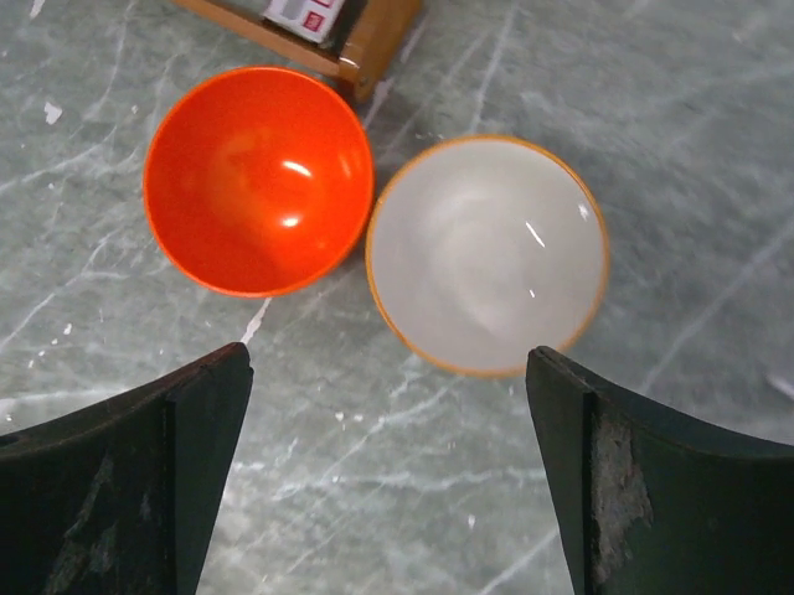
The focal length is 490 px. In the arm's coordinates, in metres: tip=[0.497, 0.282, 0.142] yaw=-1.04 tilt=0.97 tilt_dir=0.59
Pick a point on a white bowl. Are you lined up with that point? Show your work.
White bowl: at (489, 244)
Spot straight below the gripper: (413, 344)
Gap right in the image: about 0.038 m
Gap up in the image: about 0.052 m
Image right, in the arm's axes = (cos(yaw), sin(yaw)) = (cos(-1.04), sin(-1.04)) = (0.506, -0.862)
Image up, in the arm's axes = (-sin(yaw), cos(yaw)) = (0.862, 0.506)
Move = gap right * image right + gap up * image up = 0.038 * (0.506, -0.862) + 0.052 * (0.862, 0.506) = (0.064, -0.006) m
New position = tip + move = (0.497, 0.282) + (0.064, -0.006) = (0.561, 0.276) m
Length of the move = sqrt(0.064^2 + (-0.006)^2) = 0.064 m
Lined up (within 0.02 m)? 0.064 >= 0.02, so no
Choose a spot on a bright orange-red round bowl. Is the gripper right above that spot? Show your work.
Bright orange-red round bowl: at (261, 170)
Spot straight below the gripper: (413, 344)
Gap right in the image: about -0.085 m
Gap up in the image: about 0.093 m
Image right, in the arm's axes = (cos(yaw), sin(yaw)) = (cos(-1.04), sin(-1.04)) = (0.506, -0.862)
Image up, in the arm's axes = (-sin(yaw), cos(yaw)) = (0.862, 0.506)
Move = gap right * image right + gap up * image up = -0.085 * (0.506, -0.862) + 0.093 * (0.862, 0.506) = (0.037, 0.120) m
New position = tip + move = (0.497, 0.282) + (0.037, 0.120) = (0.534, 0.402) m
Length of the move = sqrt(0.037^2 + 0.120^2) = 0.126 m
Lined up (within 0.02 m)? 0.126 >= 0.02, so no
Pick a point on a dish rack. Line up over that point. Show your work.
Dish rack: at (367, 34)
Spot straight below the gripper: (413, 344)
Gap right in the image: about -0.025 m
Gap up in the image: about 0.159 m
Image right, in the arm's axes = (cos(yaw), sin(yaw)) = (cos(-1.04), sin(-1.04)) = (0.506, -0.862)
Image up, in the arm's axes = (-sin(yaw), cos(yaw)) = (0.862, 0.506)
Move = gap right * image right + gap up * image up = -0.025 * (0.506, -0.862) + 0.159 * (0.862, 0.506) = (0.124, 0.102) m
New position = tip + move = (0.497, 0.282) + (0.124, 0.102) = (0.621, 0.384) m
Length of the move = sqrt(0.124^2 + 0.102^2) = 0.161 m
Lined up already (within 0.02 m)? 0.161 >= 0.02, so no
